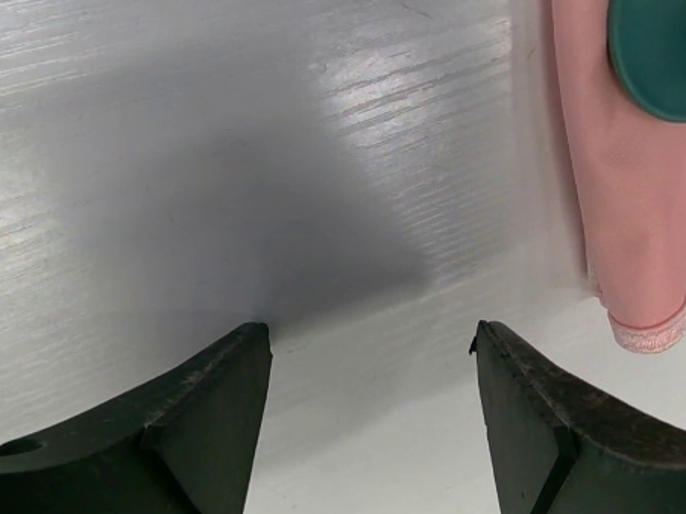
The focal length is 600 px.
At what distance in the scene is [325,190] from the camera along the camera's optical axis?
0.14m

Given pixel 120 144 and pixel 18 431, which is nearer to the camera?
pixel 120 144

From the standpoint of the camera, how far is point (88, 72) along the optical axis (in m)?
0.11

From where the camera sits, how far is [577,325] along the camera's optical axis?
189 mm

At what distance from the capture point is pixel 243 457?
0.405ft

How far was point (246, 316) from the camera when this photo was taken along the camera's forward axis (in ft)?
0.49

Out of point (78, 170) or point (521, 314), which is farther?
point (521, 314)

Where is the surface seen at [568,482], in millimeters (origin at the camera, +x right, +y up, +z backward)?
(27, -27, -69)

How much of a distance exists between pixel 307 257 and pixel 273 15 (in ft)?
0.18

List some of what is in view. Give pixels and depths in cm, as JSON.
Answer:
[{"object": "teal utensil", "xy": [682, 23], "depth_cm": 12.7}]

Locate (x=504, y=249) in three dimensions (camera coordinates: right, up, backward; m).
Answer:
(0.046, 0.002, -0.165)

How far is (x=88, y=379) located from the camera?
145 mm

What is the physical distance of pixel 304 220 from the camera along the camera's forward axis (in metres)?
0.14

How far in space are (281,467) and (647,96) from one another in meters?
0.14

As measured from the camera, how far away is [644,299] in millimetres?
162

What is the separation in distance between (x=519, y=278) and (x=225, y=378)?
9.6 centimetres

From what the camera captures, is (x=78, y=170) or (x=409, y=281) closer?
(x=78, y=170)

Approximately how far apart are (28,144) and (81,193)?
13mm
